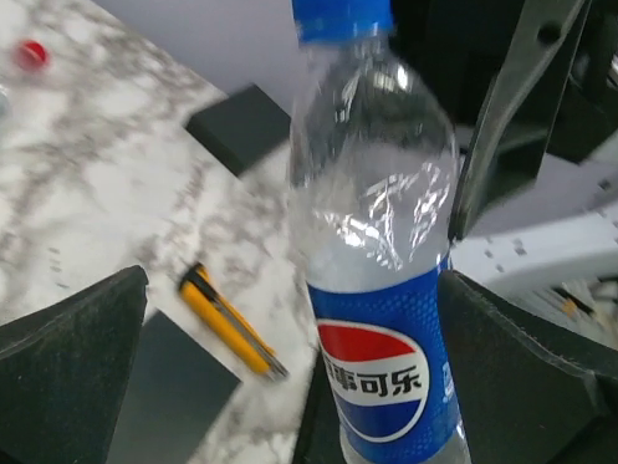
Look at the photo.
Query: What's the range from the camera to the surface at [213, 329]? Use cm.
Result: ~46.9 centimeters
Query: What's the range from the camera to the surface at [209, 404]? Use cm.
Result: ~40.9 centimeters
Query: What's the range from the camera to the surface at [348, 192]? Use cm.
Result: ~15.9 centimeters
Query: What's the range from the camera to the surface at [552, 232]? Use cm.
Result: ~46.7 centimeters
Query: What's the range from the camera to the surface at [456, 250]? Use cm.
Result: ~49.0 centimeters
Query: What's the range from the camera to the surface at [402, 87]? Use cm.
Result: ~16.1 centimeters
